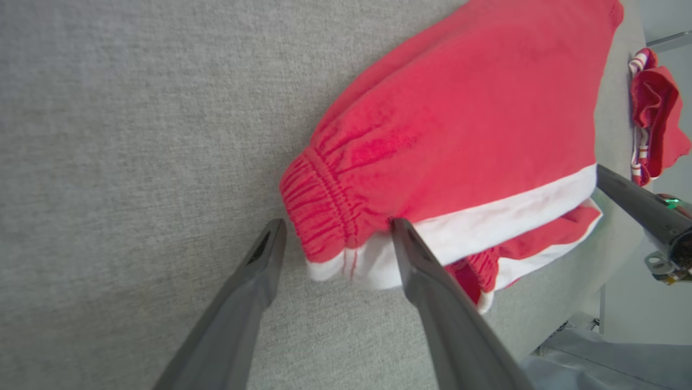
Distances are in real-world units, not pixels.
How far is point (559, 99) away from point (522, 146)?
0.196 feet

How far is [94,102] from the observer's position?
0.275ft

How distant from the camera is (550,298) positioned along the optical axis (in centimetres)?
25.3

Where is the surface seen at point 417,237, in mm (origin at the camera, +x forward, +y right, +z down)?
(91, 24, 11)

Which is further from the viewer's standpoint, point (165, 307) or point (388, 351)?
point (388, 351)

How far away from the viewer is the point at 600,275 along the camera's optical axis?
0.33m

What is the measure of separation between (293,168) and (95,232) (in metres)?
0.07

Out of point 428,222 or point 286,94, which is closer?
point 286,94

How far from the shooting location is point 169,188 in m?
0.09

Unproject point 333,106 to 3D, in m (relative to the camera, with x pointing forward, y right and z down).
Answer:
(0.119, -0.005, -0.045)

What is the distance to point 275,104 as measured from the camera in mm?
111

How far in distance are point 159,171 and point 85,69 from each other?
3.9 cm

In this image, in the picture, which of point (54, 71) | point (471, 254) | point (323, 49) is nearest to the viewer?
point (54, 71)

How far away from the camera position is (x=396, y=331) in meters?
0.15

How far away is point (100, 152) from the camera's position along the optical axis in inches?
3.34

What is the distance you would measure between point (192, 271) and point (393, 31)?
150mm

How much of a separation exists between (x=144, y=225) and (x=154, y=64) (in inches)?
2.25

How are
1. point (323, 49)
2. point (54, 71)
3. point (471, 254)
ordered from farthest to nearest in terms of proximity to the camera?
point (471, 254) > point (323, 49) > point (54, 71)

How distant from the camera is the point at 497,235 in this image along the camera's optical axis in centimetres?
14.6

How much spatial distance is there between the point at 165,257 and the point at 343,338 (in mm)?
88

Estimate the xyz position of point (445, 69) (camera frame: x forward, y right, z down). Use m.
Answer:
(0.140, 0.053, -0.073)

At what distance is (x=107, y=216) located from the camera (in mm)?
86
